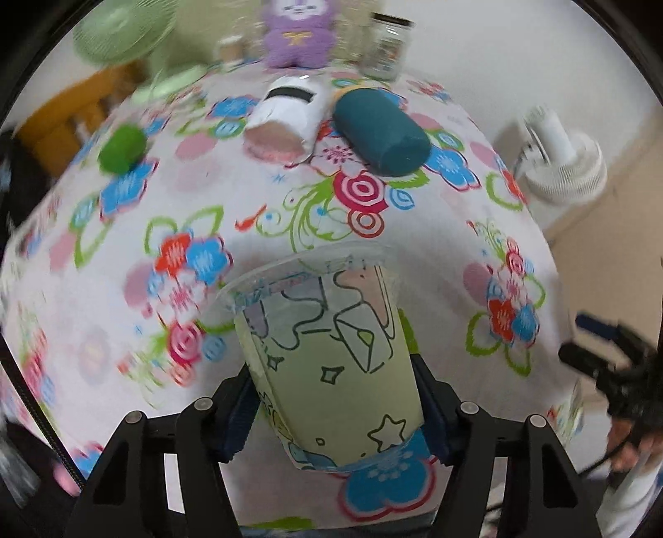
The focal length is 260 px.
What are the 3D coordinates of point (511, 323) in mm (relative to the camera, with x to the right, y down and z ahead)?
(151, 29, 178)

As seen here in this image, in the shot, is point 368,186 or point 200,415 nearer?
point 200,415

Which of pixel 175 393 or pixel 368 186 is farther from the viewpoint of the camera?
pixel 368 186

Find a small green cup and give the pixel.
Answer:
(122,149)

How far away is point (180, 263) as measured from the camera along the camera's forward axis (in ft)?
0.550

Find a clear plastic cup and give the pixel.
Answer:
(332, 355)

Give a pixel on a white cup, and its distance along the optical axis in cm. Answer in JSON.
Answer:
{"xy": [286, 119], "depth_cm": 16.7}

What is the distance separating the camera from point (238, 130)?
0.782 feet

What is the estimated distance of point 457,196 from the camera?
0.748ft

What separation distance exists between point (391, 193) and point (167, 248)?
0.653 ft

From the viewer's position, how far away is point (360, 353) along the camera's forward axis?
0.259 feet

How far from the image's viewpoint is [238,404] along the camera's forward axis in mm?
77

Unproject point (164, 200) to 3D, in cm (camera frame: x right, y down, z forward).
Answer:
(-15.9, -8.3, 19.0)

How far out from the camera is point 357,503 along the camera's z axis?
0.383 ft

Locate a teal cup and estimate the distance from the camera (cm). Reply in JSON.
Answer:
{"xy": [380, 130], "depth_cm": 18.9}

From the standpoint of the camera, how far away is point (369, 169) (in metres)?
0.226

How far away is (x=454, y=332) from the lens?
0.170 m

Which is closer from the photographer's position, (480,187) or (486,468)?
(486,468)

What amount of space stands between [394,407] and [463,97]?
0.748 metres

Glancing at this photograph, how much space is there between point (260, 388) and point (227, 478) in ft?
0.310

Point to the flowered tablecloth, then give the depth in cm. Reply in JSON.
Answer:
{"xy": [290, 214], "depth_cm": 19.4}

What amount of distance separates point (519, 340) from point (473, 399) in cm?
7.2
